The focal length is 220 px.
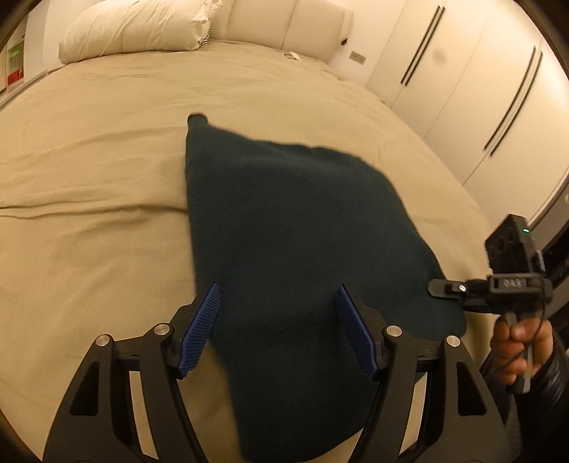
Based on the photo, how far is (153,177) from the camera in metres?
0.186

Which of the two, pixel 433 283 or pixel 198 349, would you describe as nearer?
pixel 198 349

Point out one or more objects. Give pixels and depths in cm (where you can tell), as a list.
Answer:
- beige bed (89,185)
- white pillow (135,28)
- dark green knitted garment (298,249): 13.9 cm

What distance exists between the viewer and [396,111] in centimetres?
155.1

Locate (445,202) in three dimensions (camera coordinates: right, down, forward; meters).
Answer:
(0.377, -0.064, 0.386)

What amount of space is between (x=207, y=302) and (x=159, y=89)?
17.62 inches

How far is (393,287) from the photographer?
0.479ft

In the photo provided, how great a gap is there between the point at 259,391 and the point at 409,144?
28.58 inches

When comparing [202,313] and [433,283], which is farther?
[433,283]

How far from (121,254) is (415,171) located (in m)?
0.540

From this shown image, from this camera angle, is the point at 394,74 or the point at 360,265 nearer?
the point at 360,265

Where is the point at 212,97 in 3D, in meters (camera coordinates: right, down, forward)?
(-0.123, -0.251, 0.348)

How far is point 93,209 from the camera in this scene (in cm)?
14.3

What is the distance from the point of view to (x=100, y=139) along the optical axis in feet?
0.655

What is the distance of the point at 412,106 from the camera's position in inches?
54.41

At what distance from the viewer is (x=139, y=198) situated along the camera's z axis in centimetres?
16.6

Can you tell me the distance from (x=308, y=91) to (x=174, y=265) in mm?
639

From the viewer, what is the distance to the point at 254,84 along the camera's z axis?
0.470m
